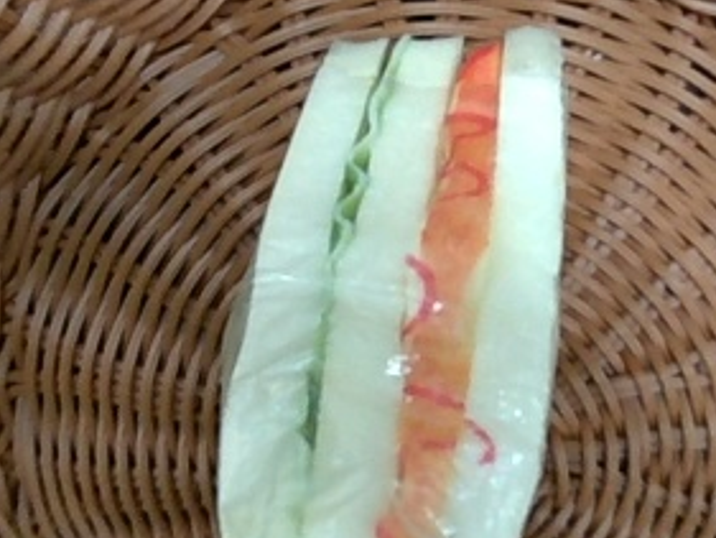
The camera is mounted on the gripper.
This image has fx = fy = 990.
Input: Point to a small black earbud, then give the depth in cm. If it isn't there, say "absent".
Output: absent
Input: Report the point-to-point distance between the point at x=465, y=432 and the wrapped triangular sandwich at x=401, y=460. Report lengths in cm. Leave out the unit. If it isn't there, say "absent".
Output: 1.0
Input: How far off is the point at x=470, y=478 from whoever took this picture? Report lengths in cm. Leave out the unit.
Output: 14.0
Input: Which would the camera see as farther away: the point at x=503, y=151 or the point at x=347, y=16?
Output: point at x=347, y=16
